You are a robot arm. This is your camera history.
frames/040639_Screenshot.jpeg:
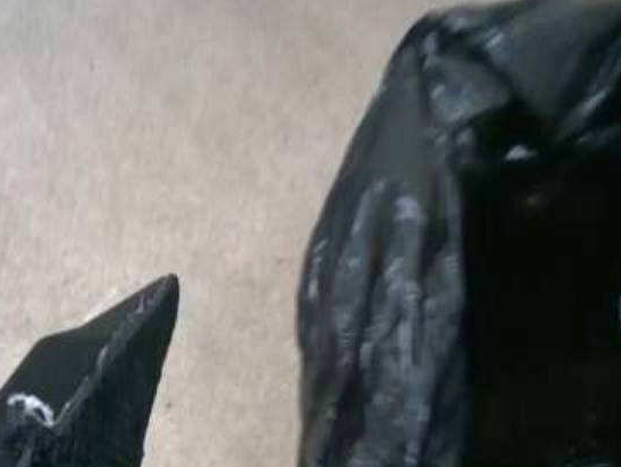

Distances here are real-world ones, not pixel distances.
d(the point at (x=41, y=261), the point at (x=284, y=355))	19.5 centimetres.
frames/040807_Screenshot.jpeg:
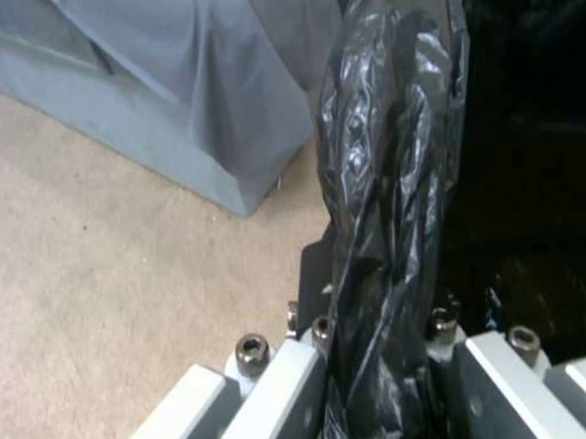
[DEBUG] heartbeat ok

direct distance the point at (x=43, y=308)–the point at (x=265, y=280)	36.1 centimetres.
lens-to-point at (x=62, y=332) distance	58.4 centimetres.
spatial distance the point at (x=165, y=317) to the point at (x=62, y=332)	16.3 centimetres.
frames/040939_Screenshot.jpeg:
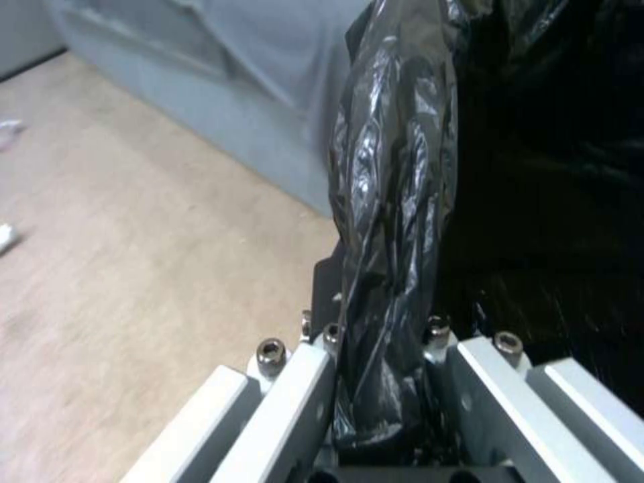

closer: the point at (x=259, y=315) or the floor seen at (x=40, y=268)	The point at (x=259, y=315).
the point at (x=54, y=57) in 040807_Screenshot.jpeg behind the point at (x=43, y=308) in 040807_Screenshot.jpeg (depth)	10.3 centimetres.
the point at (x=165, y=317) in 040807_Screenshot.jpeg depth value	56.6 centimetres.
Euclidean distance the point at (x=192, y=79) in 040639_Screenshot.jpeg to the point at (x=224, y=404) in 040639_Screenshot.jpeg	23.6 centimetres.
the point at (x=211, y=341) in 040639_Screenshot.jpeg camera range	40.3 centimetres.
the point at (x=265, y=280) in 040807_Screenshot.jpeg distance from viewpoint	57.4 centimetres.
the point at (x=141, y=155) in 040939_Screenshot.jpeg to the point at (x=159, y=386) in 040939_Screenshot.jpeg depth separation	35.3 centimetres.
